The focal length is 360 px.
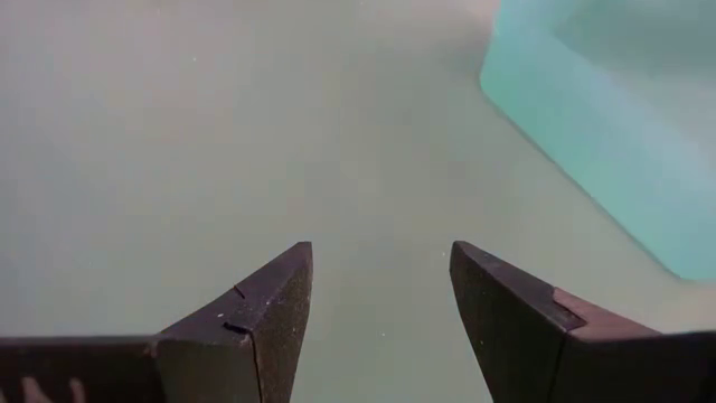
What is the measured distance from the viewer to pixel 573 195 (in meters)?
0.211

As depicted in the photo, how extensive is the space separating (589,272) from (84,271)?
26.2cm

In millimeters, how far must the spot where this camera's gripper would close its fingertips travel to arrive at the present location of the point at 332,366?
90

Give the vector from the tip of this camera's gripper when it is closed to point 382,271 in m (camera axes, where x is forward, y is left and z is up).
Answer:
(0.081, -0.002, -0.017)

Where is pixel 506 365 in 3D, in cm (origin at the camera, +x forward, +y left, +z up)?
(7.8, -3.2, -3.5)

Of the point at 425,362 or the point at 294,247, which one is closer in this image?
the point at 294,247

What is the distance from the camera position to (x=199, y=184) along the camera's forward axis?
0.666 ft

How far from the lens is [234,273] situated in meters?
0.186

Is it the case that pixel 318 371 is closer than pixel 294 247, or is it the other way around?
pixel 294 247

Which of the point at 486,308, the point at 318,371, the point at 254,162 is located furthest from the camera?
the point at 254,162

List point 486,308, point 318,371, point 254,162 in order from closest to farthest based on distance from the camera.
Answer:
1. point 486,308
2. point 318,371
3. point 254,162

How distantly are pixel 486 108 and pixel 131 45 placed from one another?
0.757 ft

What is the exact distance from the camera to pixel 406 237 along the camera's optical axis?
0.648 ft

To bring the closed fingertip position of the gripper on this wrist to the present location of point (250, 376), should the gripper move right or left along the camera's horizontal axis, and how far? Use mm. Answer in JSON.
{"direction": "left", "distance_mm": 28}

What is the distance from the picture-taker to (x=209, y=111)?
0.220 m

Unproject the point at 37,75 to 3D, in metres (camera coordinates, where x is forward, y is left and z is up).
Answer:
(0.223, 0.197, 0.078)

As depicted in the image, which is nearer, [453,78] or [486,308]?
[486,308]

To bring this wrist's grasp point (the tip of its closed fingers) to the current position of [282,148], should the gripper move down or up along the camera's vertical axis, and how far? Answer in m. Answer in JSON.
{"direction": "up", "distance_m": 0.050}

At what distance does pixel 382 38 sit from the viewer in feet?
0.806

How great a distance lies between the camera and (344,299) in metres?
0.184

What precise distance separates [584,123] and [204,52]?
0.742ft

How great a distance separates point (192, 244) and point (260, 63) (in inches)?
4.78

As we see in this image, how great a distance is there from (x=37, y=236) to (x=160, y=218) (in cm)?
6.2

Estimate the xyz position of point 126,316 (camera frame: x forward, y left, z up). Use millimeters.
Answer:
(177, 112, -56)

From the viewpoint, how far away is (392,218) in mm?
201

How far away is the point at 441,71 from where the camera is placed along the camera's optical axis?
238 mm

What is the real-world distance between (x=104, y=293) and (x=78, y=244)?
0.031 metres
